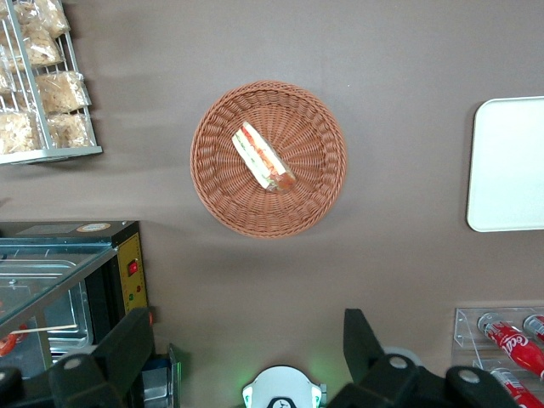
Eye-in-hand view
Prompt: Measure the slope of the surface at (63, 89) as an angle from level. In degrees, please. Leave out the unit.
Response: 3

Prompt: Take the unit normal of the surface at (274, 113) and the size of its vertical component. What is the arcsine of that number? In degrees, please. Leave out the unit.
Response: 82

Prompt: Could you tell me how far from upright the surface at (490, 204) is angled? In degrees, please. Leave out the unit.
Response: 90

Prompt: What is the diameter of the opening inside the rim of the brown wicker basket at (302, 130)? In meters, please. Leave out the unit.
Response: 0.274

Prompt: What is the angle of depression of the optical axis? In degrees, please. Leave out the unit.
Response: 77

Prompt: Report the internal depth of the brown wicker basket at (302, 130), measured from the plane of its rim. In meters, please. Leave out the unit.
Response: 0.044

